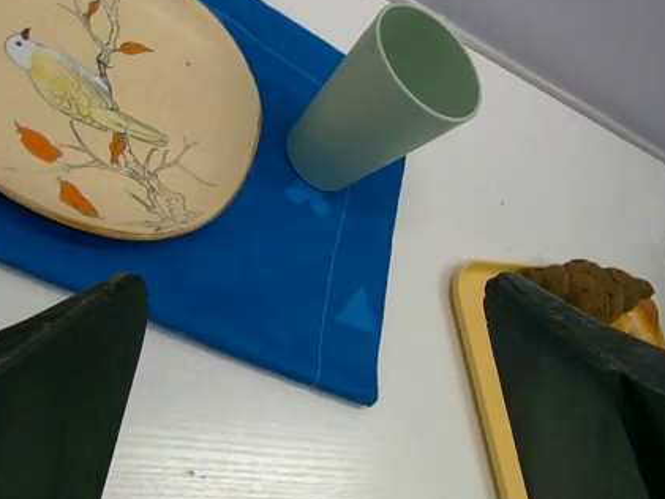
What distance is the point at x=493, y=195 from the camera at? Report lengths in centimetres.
58.7 cm

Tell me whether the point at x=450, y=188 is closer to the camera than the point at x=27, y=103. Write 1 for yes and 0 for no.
0

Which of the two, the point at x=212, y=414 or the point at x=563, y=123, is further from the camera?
The point at x=563, y=123

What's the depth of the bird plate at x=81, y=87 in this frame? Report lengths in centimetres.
35.9 cm

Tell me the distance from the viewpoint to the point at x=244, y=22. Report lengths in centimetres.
46.4 cm

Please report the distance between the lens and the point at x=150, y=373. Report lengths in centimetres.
33.2 cm

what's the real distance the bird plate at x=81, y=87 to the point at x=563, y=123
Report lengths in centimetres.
57.0 cm

